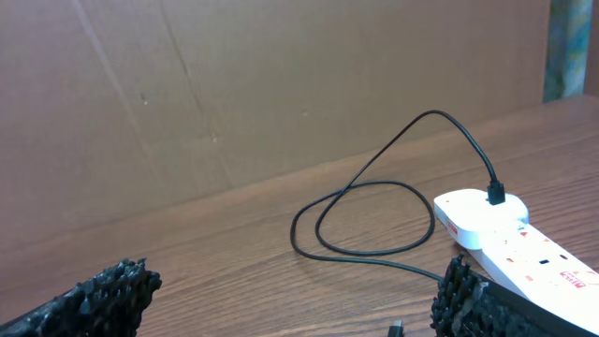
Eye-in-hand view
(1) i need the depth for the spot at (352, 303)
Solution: About 30.9 centimetres.
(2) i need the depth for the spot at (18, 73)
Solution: About 55.4 centimetres.
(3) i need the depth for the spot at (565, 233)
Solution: About 31.7 centimetres.
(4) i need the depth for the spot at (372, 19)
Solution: About 54.8 centimetres.
